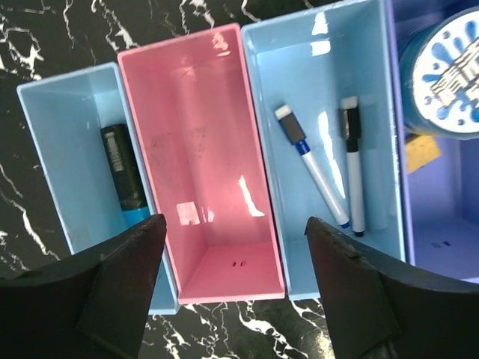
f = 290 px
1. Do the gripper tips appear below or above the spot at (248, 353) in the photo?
above
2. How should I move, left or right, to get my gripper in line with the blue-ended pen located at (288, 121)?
right
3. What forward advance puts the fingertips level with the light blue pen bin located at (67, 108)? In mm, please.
about 103 mm
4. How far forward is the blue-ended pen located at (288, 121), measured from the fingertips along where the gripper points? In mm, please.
about 96 mm
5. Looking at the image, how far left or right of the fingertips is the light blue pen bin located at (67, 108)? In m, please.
0.131 m left
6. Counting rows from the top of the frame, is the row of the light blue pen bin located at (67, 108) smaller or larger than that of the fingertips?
smaller
